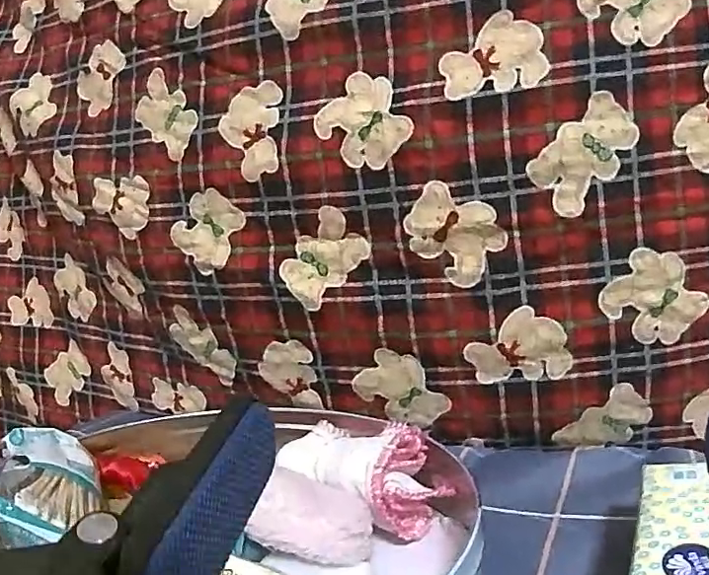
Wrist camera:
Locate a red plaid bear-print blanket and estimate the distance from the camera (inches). [561, 32], 14.2 inches
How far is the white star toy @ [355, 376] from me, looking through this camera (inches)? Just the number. No white star toy visible.
